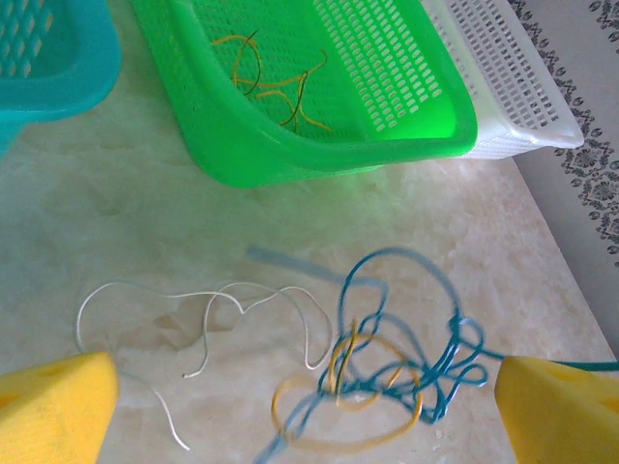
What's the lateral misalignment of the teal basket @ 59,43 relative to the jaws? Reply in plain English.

The lateral move that lines the hand up with the teal basket @ 59,43 is 8.9 cm left.

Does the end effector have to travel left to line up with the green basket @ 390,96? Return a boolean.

False

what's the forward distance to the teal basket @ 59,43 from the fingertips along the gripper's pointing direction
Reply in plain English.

Along the gripper's pointing direction, the teal basket @ 59,43 lies ahead of the fingertips by 8.2 cm.

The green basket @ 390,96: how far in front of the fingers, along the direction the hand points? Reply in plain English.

The approach depth from the fingertips to the green basket @ 390,96 is about 32.3 cm.

